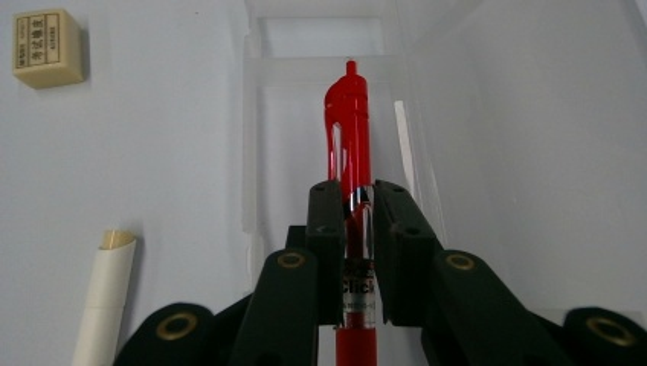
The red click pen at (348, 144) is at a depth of 10 cm.
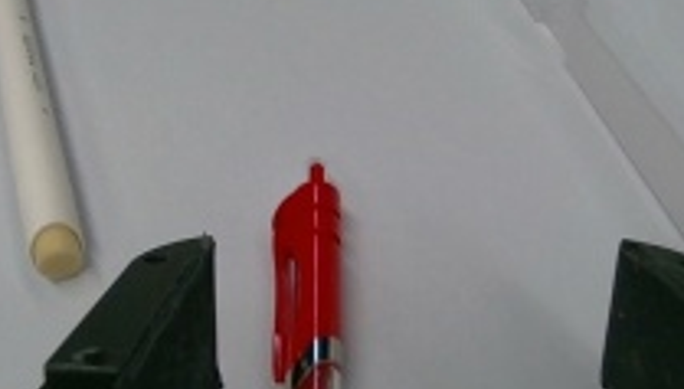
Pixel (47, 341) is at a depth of 16 cm.
